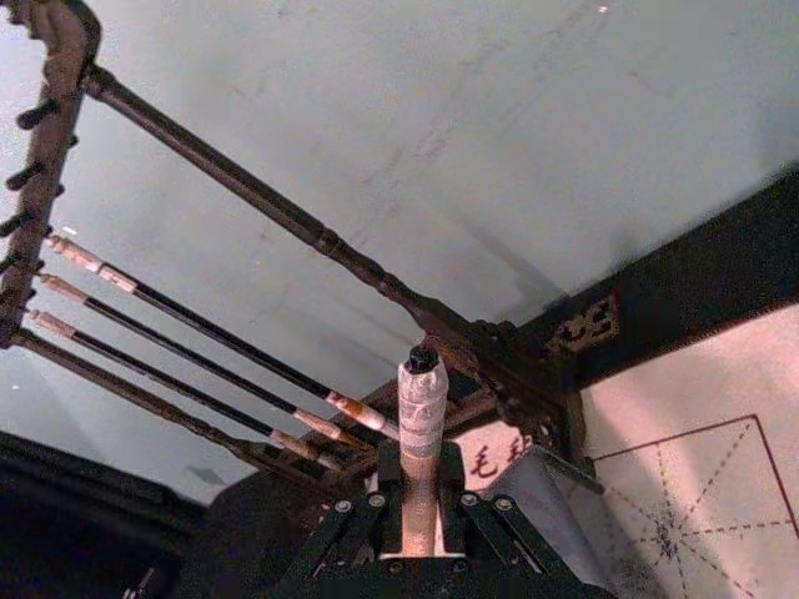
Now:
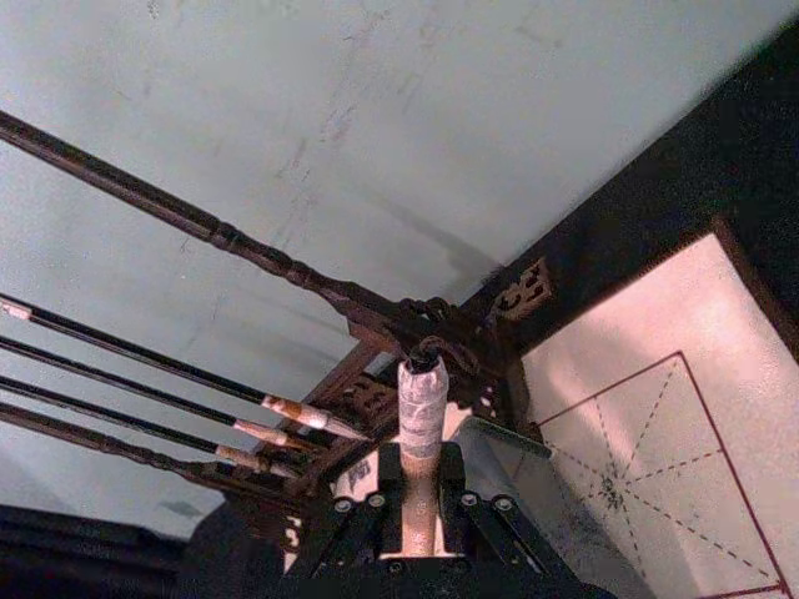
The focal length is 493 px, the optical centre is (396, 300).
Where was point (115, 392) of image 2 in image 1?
[169, 359]
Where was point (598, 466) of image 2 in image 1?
[653, 512]
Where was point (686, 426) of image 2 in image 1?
[753, 490]
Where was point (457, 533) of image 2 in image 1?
on the gripper
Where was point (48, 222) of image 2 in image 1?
[142, 196]
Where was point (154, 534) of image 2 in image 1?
[175, 495]
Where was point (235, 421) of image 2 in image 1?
[295, 410]
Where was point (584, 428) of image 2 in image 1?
[642, 472]
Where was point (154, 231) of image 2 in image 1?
[238, 217]
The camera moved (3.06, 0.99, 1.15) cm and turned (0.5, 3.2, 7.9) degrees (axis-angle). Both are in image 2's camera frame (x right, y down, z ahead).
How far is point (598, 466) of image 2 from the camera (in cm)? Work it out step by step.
In image 1: (653, 512)
Lens distortion: small
With the camera's turn undone = (653, 512) rotated by (-0.5, -3.2, -7.9) degrees = (646, 476)
Parallax in x = 646 - 598 = 48 px
Pixels from centre = 646 - 396 = 250 px
Depth = (focal length * move right - pixels from centre * move ahead) / parallax = (493 * 3.06 - 250 * 1.15) / 48 = (1508.58 - 287.5) / 48 = 1221.08 / 48 = 25.4 cm
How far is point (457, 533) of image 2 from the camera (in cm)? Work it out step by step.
In image 1: it moves with the camera, so can't triangulate
Depth: about 14.6 cm
